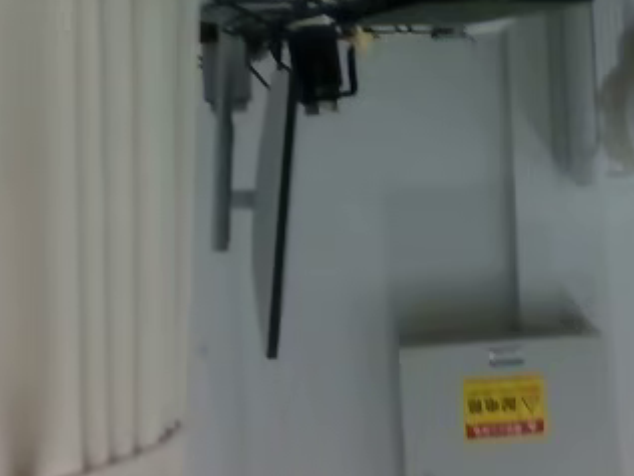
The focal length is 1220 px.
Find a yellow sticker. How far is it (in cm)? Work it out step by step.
Location: (504, 406)
Opposite edges: (463, 409), (543, 405)
Apparent size = sqrt((543 - 463)**2 + (409 - 405)**2) = 80 px
Physical size ~ 15.8 cm
Depth = focal length * physical size / apparent size = 1220 * 15.8 / 80 = 240.9 cm
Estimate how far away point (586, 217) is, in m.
2.419
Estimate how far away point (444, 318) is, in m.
2.346
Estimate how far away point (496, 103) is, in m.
2.396
